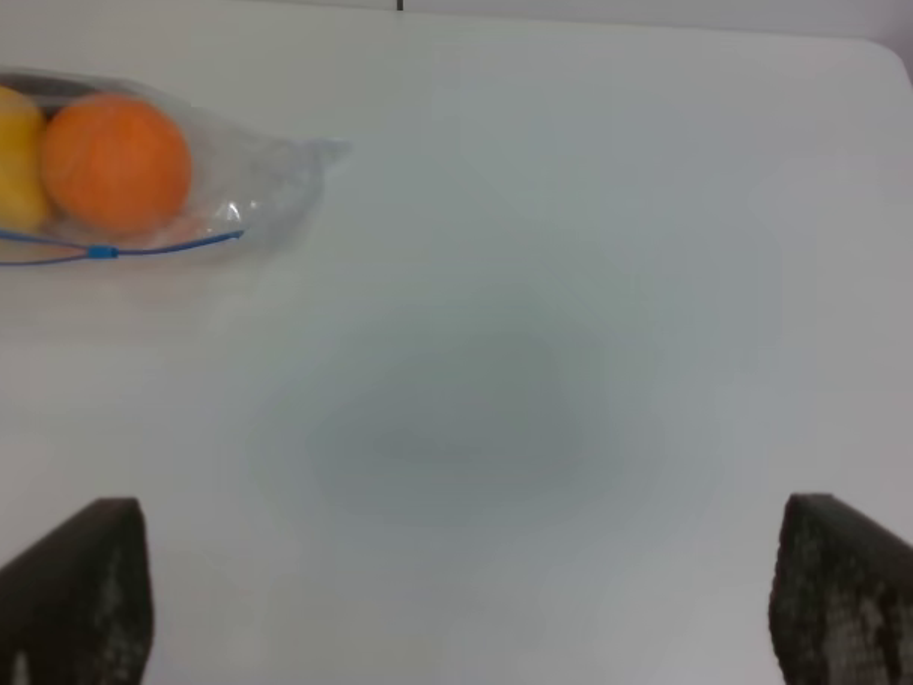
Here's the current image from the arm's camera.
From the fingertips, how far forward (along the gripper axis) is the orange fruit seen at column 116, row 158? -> Approximately 38.1 centimetres.
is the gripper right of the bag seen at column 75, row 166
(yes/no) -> Yes
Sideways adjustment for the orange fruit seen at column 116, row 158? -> Just about 16.8 centimetres to the left.
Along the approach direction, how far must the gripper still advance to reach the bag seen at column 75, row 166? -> Looks like 38.3 centimetres.
